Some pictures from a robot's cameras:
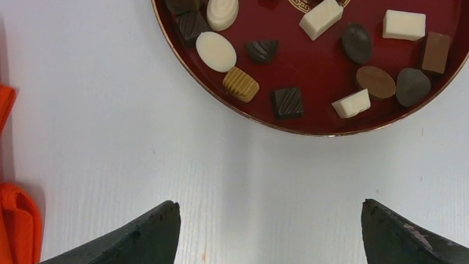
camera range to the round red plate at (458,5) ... 0.32 m
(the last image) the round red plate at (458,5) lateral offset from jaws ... right: 0.18 m
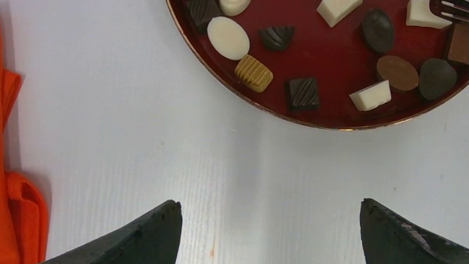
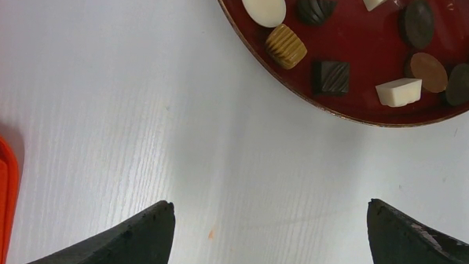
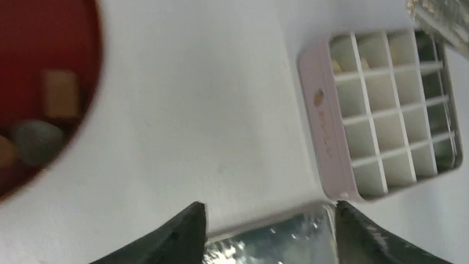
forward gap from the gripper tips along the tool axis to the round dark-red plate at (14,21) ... 0.17 m
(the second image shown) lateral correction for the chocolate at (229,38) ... left
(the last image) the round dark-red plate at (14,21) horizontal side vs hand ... left
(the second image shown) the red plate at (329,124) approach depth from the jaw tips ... 0.12 m
